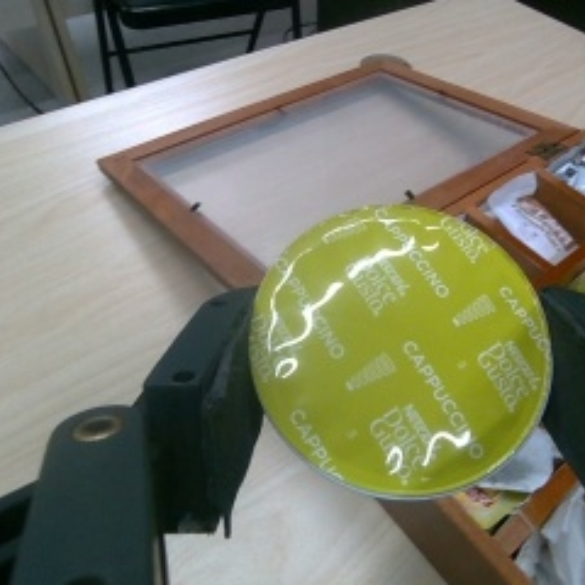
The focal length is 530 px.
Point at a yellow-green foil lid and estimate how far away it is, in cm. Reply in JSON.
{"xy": [403, 369], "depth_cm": 8.6}
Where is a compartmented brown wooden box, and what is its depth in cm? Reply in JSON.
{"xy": [218, 171], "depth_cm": 34.6}
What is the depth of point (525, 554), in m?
0.19
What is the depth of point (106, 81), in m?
1.40
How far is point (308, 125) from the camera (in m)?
0.39
